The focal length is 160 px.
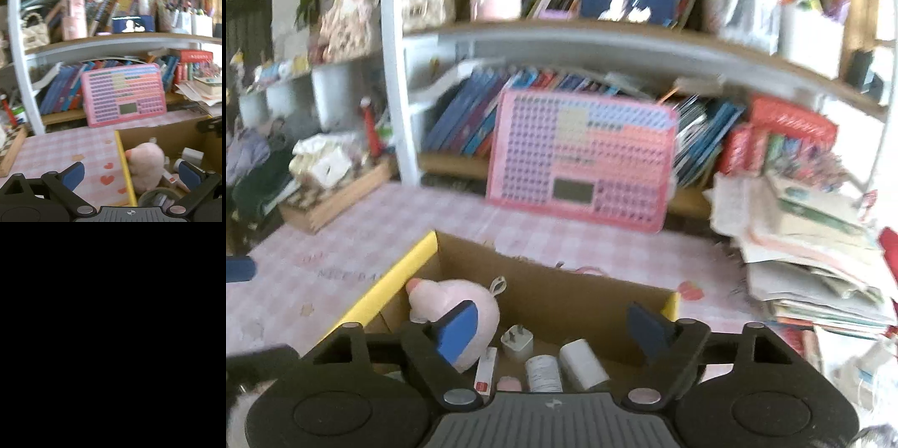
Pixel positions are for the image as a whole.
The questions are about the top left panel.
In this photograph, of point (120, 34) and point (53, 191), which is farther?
point (120, 34)

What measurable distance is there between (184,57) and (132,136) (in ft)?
1.87

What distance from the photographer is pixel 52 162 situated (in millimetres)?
444

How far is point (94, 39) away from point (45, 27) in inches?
7.57

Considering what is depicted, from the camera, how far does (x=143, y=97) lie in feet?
2.04

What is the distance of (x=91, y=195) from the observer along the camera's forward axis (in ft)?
1.05

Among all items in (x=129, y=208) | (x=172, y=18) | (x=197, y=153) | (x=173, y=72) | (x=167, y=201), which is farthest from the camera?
(x=173, y=72)

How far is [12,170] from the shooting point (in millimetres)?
422

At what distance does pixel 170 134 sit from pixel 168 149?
0.146 feet

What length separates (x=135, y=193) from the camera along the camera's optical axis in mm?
292

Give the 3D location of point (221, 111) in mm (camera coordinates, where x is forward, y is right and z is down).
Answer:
(480, 404, -4)

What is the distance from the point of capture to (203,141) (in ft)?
1.20

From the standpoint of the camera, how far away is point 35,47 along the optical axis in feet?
1.66

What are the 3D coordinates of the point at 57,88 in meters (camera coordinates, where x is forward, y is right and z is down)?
(0.649, -0.233, -0.099)

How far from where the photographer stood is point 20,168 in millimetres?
427

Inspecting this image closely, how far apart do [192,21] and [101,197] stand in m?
0.71

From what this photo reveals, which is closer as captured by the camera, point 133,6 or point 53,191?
point 53,191
